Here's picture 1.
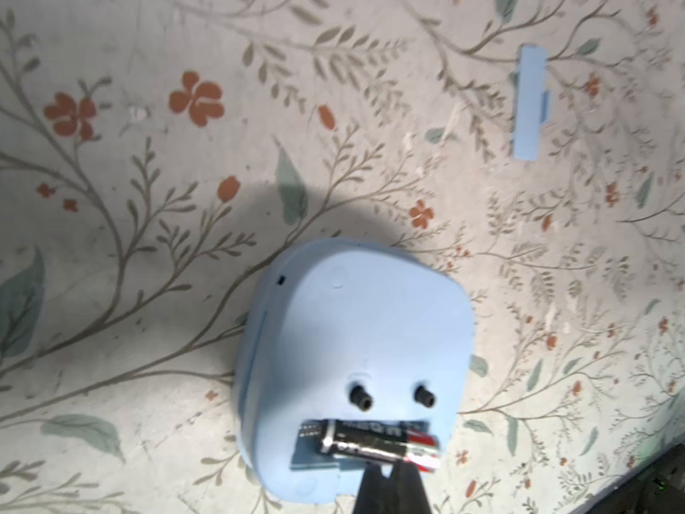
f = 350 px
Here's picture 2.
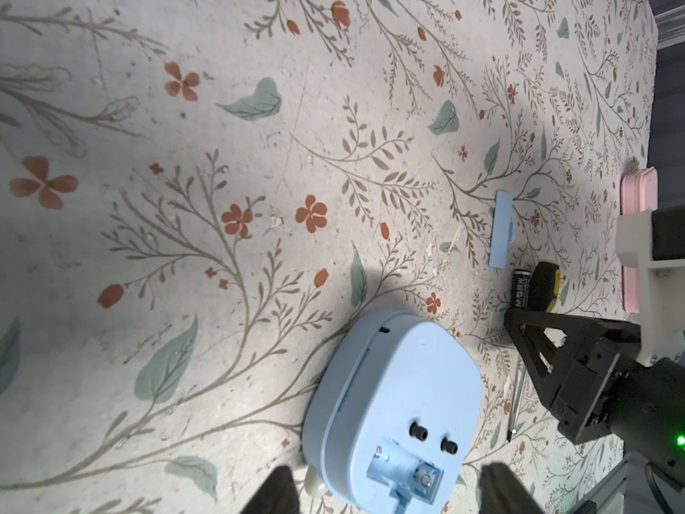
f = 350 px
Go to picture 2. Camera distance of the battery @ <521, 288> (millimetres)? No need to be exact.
279 mm
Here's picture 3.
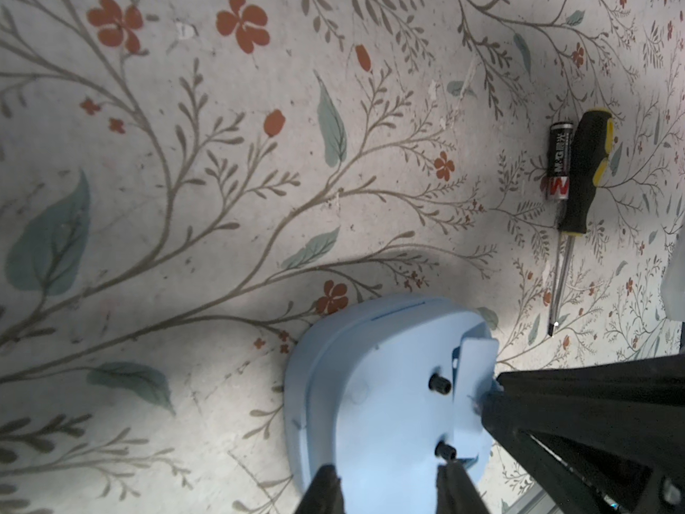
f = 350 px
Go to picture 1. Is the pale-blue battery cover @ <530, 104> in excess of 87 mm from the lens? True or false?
true
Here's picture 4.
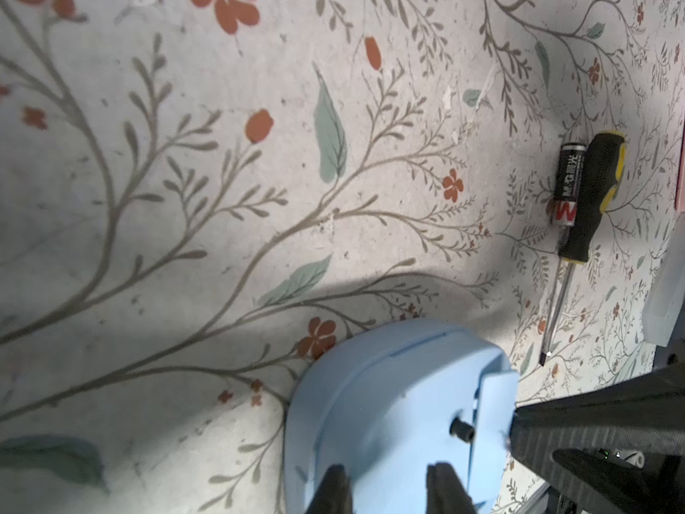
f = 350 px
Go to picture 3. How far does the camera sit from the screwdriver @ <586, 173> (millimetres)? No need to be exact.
227 mm
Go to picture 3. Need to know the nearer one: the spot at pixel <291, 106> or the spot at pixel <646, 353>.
the spot at pixel <291, 106>
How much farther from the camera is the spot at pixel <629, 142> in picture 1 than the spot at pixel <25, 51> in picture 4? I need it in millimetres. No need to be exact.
169 mm
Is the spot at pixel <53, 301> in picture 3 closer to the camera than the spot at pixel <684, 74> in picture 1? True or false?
true
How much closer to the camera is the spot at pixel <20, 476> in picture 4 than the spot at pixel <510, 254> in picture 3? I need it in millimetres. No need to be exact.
132 mm
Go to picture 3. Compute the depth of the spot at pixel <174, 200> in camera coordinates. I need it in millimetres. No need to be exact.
116 mm
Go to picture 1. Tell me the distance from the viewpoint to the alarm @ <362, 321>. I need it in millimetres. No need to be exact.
121 mm
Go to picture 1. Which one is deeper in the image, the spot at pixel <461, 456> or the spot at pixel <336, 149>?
the spot at pixel <461, 456>
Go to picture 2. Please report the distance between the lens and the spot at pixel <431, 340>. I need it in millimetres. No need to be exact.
168 mm
